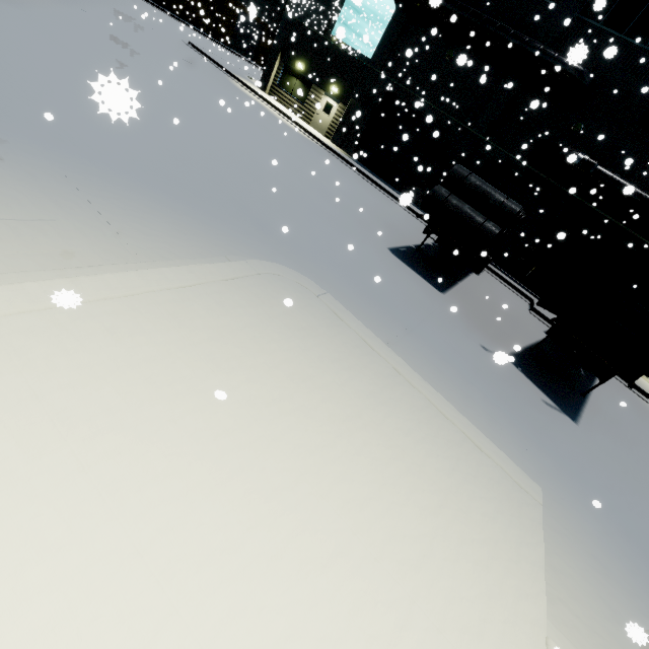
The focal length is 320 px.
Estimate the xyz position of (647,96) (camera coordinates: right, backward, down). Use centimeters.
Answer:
(1495, -1502, -1054)

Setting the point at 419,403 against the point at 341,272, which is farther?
the point at 341,272

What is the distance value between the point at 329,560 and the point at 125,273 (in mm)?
3381

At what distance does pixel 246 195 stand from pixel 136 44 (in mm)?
13732

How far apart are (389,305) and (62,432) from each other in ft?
20.5

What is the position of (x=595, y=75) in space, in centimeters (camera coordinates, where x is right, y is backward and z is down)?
(1315, -1573, -1207)

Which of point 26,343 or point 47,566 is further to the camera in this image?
point 26,343

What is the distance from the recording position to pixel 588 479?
6109 millimetres

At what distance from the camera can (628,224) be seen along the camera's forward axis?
1638 centimetres

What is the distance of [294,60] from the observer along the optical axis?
2345cm

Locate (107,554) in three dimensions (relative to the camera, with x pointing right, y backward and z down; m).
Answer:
(-1.25, -1.87, 1.33)

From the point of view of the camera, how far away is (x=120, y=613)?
1.73 m

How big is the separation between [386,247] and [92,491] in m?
10.2

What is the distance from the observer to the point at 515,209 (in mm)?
9242

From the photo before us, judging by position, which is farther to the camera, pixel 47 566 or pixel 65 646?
pixel 47 566

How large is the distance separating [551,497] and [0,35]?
576 inches

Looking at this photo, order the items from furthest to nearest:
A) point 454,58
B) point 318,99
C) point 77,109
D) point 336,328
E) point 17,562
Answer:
point 318,99
point 454,58
point 77,109
point 336,328
point 17,562

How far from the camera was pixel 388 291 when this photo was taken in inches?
316

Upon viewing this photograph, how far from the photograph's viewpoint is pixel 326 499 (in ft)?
9.21

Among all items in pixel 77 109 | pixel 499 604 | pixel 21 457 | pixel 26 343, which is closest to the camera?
pixel 21 457

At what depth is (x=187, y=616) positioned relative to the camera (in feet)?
6.08

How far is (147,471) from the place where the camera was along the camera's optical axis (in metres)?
2.28

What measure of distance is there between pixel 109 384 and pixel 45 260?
1.98 metres
